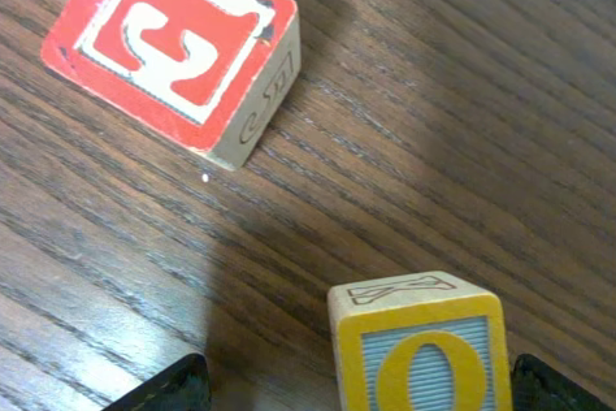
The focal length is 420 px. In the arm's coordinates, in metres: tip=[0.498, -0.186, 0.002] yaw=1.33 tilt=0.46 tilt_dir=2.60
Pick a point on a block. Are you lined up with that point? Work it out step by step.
Block: at (417, 321)
Spot straight below the gripper: (350, 380)
Gap right in the image ≈ 0.008 m
Gap up in the image ≈ 0.018 m
Image right, in the arm's axes = (cos(yaw), sin(yaw)) = (cos(1.33), sin(1.33)) = (0.238, 0.971)
Image up, in the arm's axes = (-sin(yaw), cos(yaw)) = (-0.971, 0.238)
Move = gap right × image right + gap up × image up = 0.008 × (0.238, 0.971) + 0.018 × (-0.971, 0.238) = (-0.016, 0.012) m
Goal = tip + move = (0.498, -0.186) + (-0.016, 0.012) = (0.482, -0.174) m
Distance to move = √((-0.016)² + 0.012²) = 0.02000 m
Lined up (within 0.02 m)? 0.02000 ≥ 0.02, so no
